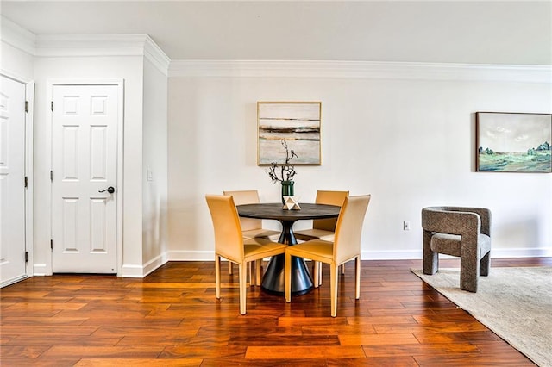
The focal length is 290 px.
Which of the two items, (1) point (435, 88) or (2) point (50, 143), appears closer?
(2) point (50, 143)

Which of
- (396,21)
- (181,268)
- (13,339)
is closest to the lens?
(13,339)

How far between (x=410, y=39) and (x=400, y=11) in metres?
0.58

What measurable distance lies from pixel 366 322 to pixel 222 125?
2.69 meters

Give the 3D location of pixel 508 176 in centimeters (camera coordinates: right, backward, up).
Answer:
(299, -375, 9)

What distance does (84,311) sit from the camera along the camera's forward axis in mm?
2219

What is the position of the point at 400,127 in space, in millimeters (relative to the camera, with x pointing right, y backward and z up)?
(1586, -3707, 719)

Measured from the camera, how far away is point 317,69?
3635 mm

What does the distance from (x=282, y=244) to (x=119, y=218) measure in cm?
174

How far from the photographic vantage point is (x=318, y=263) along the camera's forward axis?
8.63ft

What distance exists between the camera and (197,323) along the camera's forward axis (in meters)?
2.03

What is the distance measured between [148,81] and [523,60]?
4.41 m

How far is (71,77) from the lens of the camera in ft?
9.89

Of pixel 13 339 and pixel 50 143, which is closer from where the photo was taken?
pixel 13 339

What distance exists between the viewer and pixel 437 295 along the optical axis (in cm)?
251

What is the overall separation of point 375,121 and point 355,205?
1.88 meters

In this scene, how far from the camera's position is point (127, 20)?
8.76 ft

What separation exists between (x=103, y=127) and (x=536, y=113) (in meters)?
5.21

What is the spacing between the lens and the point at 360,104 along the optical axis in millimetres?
3686

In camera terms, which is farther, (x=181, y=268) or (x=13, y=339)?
(x=181, y=268)

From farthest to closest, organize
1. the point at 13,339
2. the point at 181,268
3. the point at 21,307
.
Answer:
the point at 181,268
the point at 21,307
the point at 13,339

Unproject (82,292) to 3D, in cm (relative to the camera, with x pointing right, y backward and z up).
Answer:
(-172, -259, -97)

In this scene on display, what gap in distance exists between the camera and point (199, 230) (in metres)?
3.67
